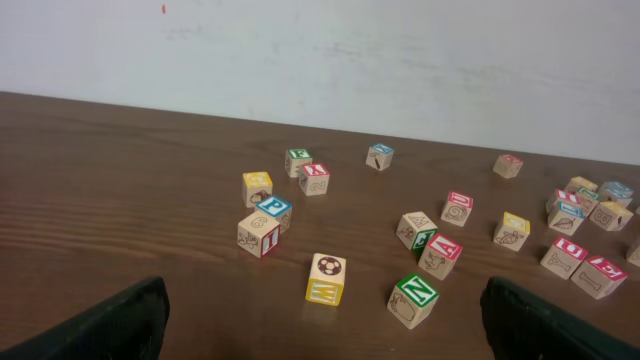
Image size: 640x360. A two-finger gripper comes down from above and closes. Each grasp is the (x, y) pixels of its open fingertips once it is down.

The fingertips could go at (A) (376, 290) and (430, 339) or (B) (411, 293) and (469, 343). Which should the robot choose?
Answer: A

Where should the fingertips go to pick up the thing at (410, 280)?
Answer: [[387, 329], [440, 296]]

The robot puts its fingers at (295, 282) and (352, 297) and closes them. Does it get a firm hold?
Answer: Yes

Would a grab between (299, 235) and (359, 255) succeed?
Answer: No

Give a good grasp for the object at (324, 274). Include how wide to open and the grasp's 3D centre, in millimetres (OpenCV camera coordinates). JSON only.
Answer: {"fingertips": [[296, 280], [351, 291]], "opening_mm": 51, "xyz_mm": [2, 96, 295]}

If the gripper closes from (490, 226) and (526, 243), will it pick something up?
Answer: Yes

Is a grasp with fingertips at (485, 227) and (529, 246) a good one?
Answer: Yes

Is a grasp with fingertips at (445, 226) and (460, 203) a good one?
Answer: Yes

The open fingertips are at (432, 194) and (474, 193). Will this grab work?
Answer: No

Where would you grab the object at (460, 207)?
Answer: [[434, 206], [473, 222]]

